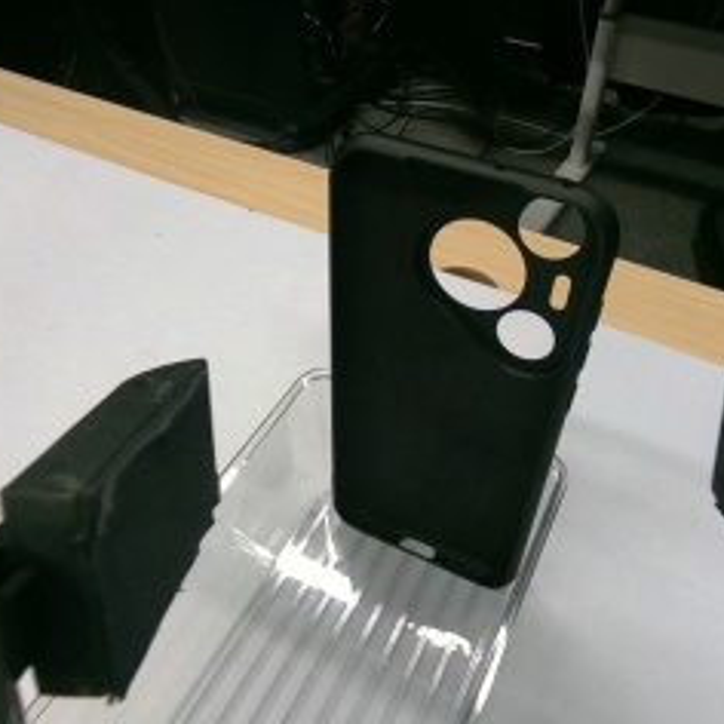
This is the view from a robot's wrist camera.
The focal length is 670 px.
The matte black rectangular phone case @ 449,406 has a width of 7.6 cm.
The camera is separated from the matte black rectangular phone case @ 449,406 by 21.5 cm.
